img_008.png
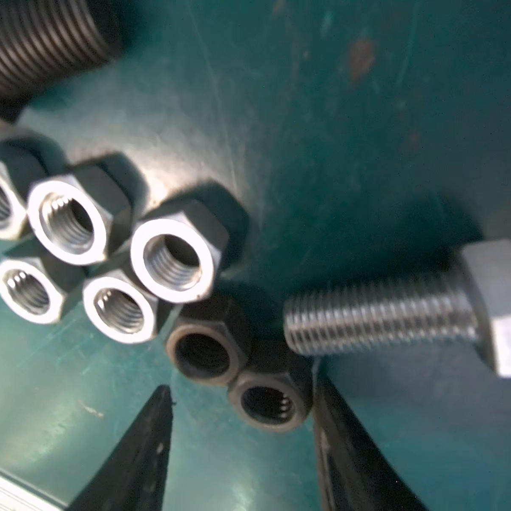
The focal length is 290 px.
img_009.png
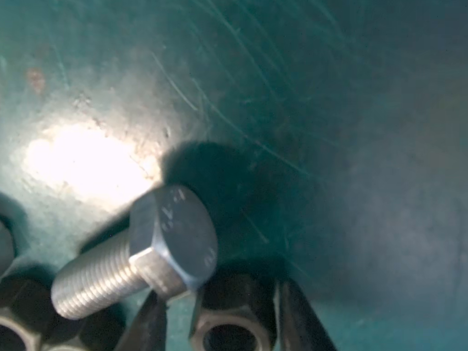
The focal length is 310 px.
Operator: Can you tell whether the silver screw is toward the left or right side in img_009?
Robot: left
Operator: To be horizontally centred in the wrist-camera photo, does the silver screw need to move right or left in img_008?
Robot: left
